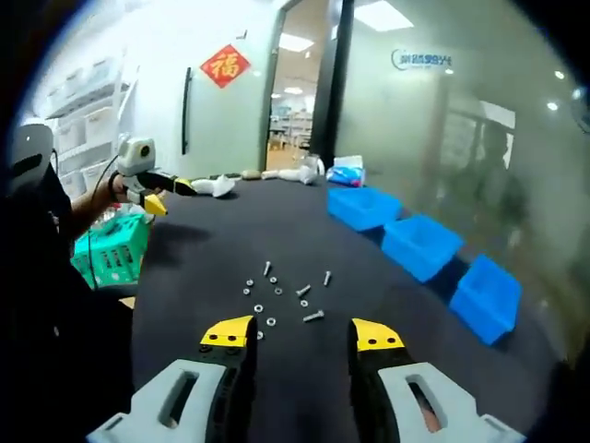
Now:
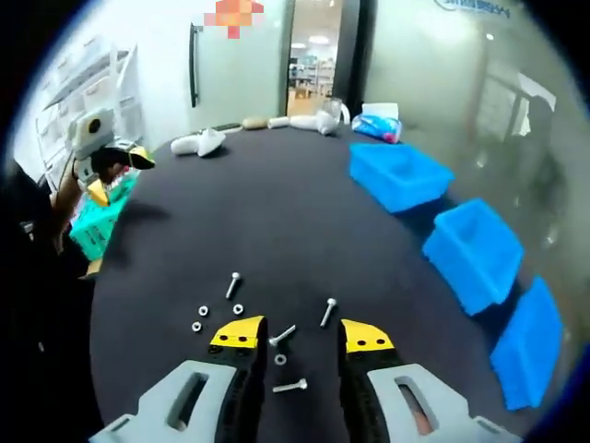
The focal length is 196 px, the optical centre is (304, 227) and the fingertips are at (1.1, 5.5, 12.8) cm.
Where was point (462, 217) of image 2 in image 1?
[409, 227]
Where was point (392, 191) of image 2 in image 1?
[358, 217]
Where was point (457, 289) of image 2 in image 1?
[409, 268]
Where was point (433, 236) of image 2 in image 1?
[385, 238]
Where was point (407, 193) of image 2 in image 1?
[369, 217]
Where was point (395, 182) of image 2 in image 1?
[361, 211]
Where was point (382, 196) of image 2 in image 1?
[352, 221]
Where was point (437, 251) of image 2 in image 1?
[391, 247]
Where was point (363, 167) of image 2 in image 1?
[337, 204]
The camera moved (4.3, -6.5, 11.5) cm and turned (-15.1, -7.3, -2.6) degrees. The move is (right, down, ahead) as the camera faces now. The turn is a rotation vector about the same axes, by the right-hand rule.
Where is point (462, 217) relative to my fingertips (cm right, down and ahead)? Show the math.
Same point in image 1: (409, 227)
Lens distortion: too large to triangulate
Estimated depth ~ 20.4 cm
Right of the camera ~ 21.6 cm
Down from the camera ~ -1.4 cm
Offset = (right, down, depth) - fingertips = (21.6, -1.4, 20.4) - (1.1, 5.5, 12.8) = (20.5, -6.9, 7.6) cm
Between the fingers? no
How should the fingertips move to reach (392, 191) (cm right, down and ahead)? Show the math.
Same point in image 1: (358, 217)
Lens distortion: too large to triangulate
Estimated depth ~ 23.5 cm
Right of the camera ~ 11.4 cm
Down from the camera ~ -4.7 cm
Offset = (right, down, depth) - fingertips = (11.4, -4.7, 23.5) - (1.1, 5.5, 12.8) = (10.3, -10.2, 10.7) cm
Between the fingers? no
